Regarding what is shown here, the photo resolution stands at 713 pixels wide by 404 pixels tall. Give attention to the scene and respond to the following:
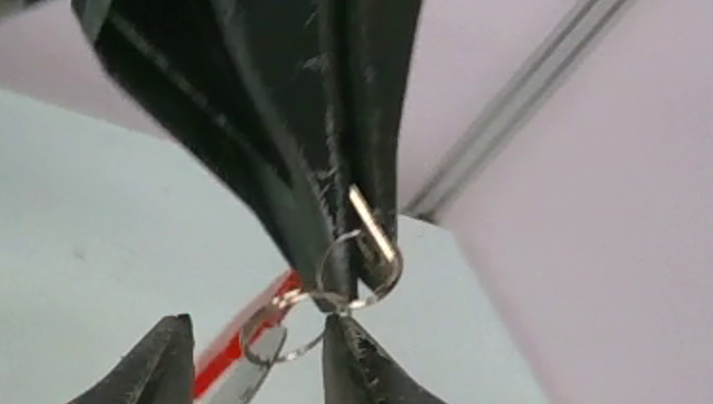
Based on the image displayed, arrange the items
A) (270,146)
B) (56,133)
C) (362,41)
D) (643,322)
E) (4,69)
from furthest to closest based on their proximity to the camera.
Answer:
(643,322)
(4,69)
(56,133)
(270,146)
(362,41)

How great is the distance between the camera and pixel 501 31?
2.810 feet

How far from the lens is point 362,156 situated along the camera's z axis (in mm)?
156

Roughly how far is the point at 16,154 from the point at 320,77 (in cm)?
49.8

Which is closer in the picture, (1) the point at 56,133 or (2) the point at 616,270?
(1) the point at 56,133

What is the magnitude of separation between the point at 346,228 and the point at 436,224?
0.810 m

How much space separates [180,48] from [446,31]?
0.697 meters

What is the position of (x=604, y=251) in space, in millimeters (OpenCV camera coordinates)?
(227, 47, 792)

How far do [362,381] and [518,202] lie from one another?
0.796 m

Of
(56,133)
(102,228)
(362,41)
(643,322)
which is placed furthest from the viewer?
(643,322)

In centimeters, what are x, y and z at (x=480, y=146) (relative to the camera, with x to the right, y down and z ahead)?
(13.3, -6.0, 92.8)

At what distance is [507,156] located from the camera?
914 mm

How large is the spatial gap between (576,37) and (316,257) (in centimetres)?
74.9

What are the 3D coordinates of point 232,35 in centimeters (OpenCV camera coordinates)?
(-1.9, -2.5, 12.6)

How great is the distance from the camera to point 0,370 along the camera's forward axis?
0.433 meters

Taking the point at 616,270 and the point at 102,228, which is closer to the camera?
the point at 102,228

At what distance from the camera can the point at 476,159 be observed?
0.935 m

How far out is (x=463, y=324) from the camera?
31.24 inches

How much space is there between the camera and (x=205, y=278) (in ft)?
1.989

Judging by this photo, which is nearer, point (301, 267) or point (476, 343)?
point (301, 267)

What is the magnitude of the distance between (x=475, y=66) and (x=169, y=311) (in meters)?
0.460

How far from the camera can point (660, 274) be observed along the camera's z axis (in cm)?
74.6

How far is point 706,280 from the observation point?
714mm
